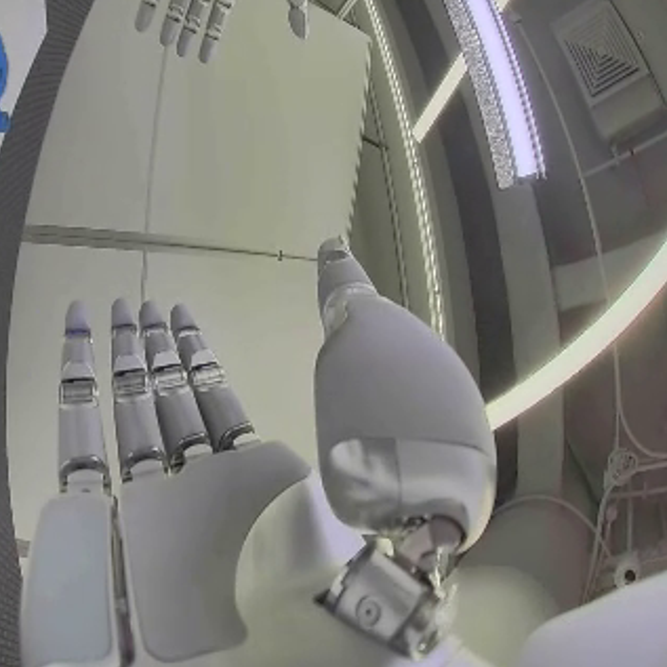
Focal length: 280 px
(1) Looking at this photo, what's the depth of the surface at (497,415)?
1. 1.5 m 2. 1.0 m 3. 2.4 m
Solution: 2. 1.0 m
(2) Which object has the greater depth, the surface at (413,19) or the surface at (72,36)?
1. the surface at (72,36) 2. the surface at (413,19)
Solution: 2. the surface at (413,19)
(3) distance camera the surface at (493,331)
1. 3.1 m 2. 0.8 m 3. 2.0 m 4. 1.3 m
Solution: 3. 2.0 m
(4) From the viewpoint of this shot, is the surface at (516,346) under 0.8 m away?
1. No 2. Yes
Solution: 1. No
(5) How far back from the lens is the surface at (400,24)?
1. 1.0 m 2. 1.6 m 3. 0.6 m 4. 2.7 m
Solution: 2. 1.6 m
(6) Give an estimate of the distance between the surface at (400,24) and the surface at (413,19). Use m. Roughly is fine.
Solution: 0.1 m
